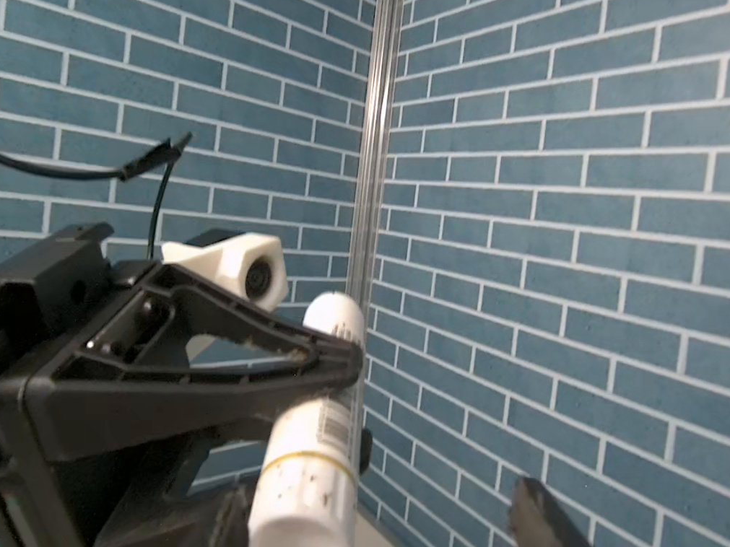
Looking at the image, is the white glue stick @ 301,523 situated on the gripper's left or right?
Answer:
Left.
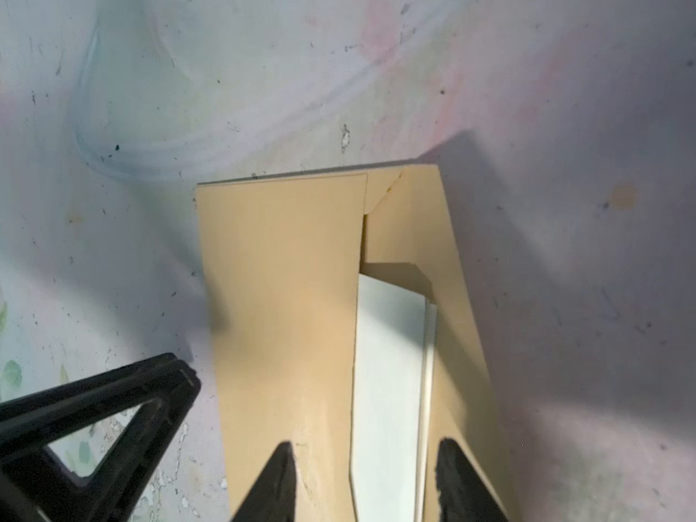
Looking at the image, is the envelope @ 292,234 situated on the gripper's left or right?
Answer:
Left.
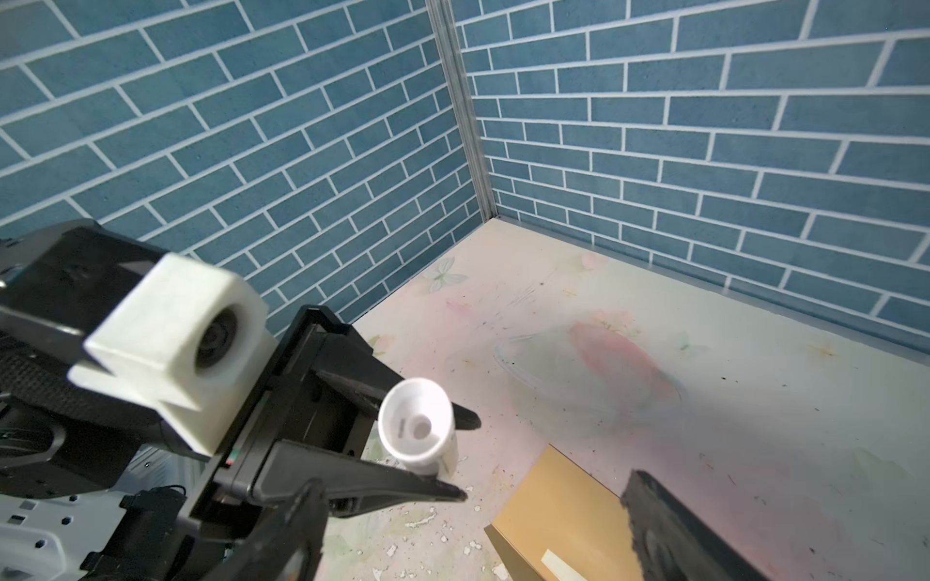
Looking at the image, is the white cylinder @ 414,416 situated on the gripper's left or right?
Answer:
Left.
